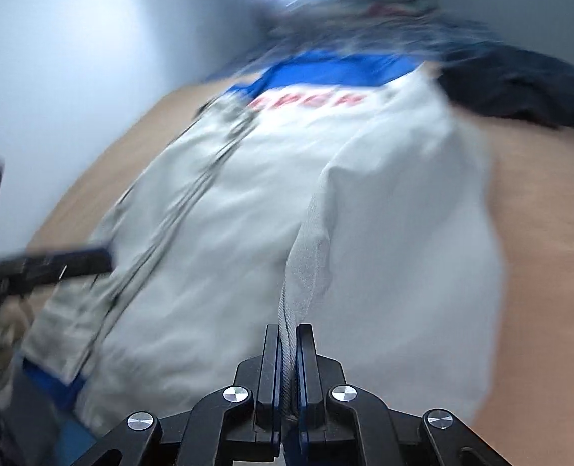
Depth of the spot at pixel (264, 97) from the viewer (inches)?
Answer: 21.3
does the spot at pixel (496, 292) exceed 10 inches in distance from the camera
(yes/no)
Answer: No.
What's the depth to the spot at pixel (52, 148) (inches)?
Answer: 19.2
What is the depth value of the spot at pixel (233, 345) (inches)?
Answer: 9.0
